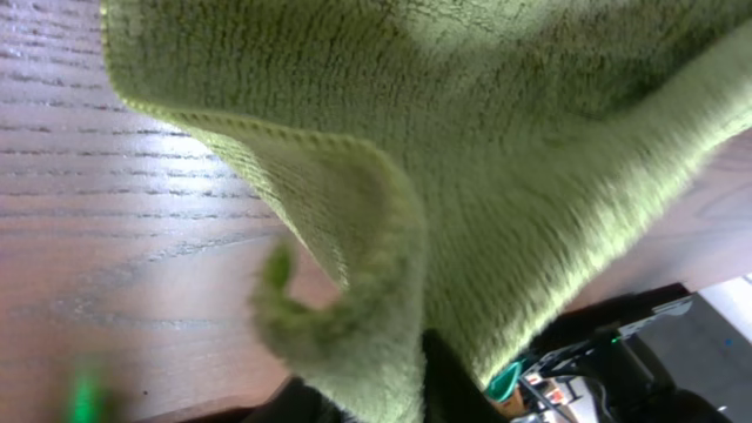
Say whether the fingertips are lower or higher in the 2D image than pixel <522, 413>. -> Higher.
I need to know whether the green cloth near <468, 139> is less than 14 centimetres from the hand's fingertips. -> Yes.
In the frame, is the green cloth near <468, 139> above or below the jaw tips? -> Above.
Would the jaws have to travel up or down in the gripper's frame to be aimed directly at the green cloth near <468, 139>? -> Up.
